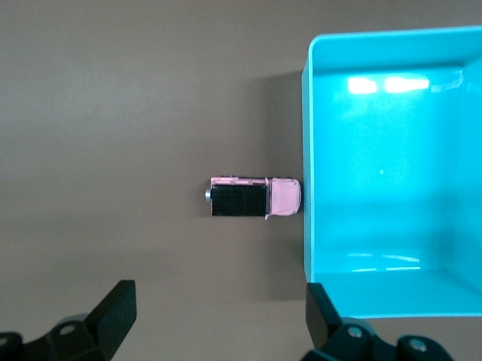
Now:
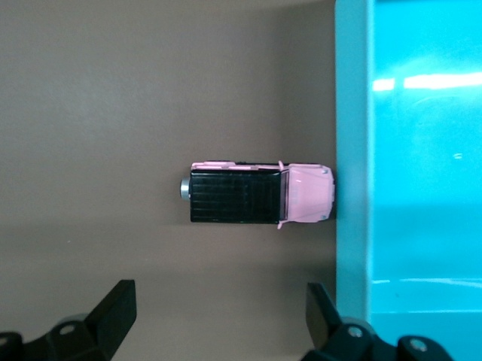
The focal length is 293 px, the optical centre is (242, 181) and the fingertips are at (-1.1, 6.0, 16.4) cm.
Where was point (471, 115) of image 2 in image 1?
[389, 146]
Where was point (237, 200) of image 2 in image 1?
[240, 202]
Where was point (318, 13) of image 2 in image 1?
[291, 81]
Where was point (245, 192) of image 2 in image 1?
[244, 198]
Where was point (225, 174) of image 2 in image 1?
[233, 186]
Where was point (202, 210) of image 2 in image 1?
[219, 209]
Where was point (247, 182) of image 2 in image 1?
[246, 192]
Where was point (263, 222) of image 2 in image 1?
[256, 215]
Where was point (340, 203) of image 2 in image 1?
[305, 202]
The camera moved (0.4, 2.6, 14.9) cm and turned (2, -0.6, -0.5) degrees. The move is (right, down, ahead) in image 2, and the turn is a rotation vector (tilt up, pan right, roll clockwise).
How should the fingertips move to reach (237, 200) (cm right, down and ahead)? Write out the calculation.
Same point in image 1: (240, 202)
Lens distortion: small, but the shift is too small to rely on once the turn is undone
Depth by eye ~ 22.8 cm
Right of the camera = (x - centre x) * depth / focal length = (237 - 242) * 22.8 / 293 = -0.4 cm
Down from the camera = (y - centre y) * depth / focal length = (200 - 181) * 22.8 / 293 = 1.5 cm
Offset = (right, down, depth) - fingertips = (-0.4, 1.5, 22.8) - (-1.1, 6.0, 16.4) = (0.7, -4.5, 6.4) cm
Between the fingers? no
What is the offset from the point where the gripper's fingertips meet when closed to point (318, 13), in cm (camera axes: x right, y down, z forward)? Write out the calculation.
Same point in image 1: (291, 81)
Lens distortion: small
With the camera's turn undone = (291, 81) rotated by (-2, 0.6, 0.5) degrees = (294, 93)
Shift in y = 93 - 13 = 80 px
Pixels from centre = 93 - 181 = -88 px
Depth = (focal length * move down - pixels from centre * move ahead) / shift = (293 * 2.6 - (-88) * 14.9) / 80 = (761.8 - (-1311.2)) / 80 = 2073 / 80 = 25.9 cm
Right of the camera ~ 6.8 cm
Down from the camera ~ -15.1 cm
Offset = (right, down, depth) - fingertips = (6.8, -15.1, 25.9) - (-1.1, 6.0, 16.4) = (7.9, -21.1, 9.5) cm
Between the fingers? no
